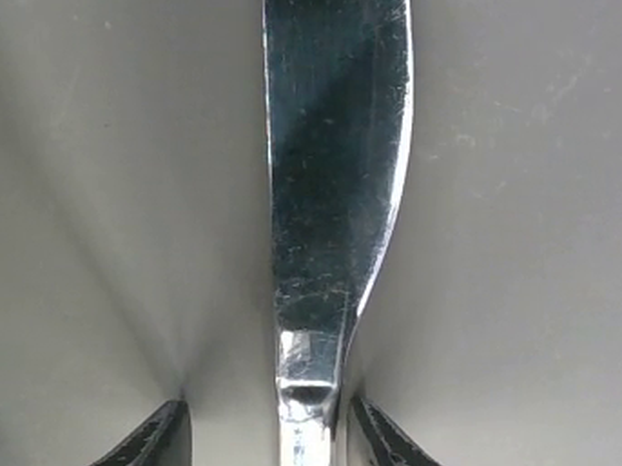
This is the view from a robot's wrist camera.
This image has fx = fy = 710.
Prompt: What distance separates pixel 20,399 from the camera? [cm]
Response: 14.8 cm

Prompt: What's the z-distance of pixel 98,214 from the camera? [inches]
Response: 4.9 in

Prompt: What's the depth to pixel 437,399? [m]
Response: 0.144 m

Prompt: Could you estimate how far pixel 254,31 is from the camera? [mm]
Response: 109 mm

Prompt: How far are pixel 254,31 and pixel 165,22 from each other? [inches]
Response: 0.5 in

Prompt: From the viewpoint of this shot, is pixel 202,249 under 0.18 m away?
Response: yes

